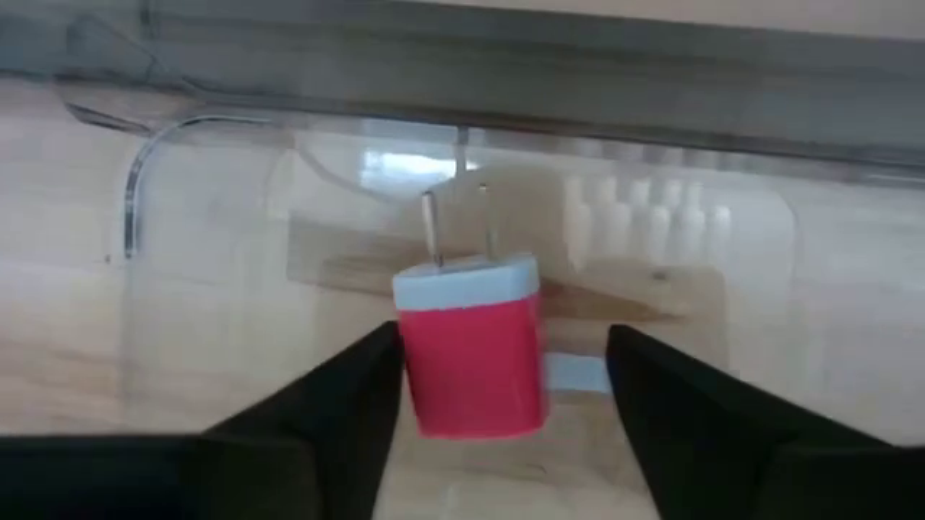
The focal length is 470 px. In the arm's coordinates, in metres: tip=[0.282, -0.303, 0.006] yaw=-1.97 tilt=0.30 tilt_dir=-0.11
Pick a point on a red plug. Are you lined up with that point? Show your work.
Red plug: at (473, 344)
Going straight down, the gripper lands at: (507, 343)
Gap right in the image ≈ -0.007 m
Gap up in the image ≈ 0.004 m
Image right, in the arm's axes = (cos(yaw), sin(yaw)) = (cos(-1.97), sin(-1.97)) = (-0.389, -0.921)
Image up, in the arm's axes = (-sin(yaw), cos(yaw)) = (0.921, -0.389)
Move = gap right * image right + gap up * image up = -0.007 * (-0.389, -0.921) + 0.004 * (0.921, -0.389) = (0.006, 0.005) m
Goal = tip + move = (0.282, -0.303) + (0.006, 0.005) = (0.288, -0.298) m
Length of the move = sqrt(0.006^2 + 0.005^2) = 0.008 m
Lined up (within 0.02 m)? 0.008 < 0.02, so yes
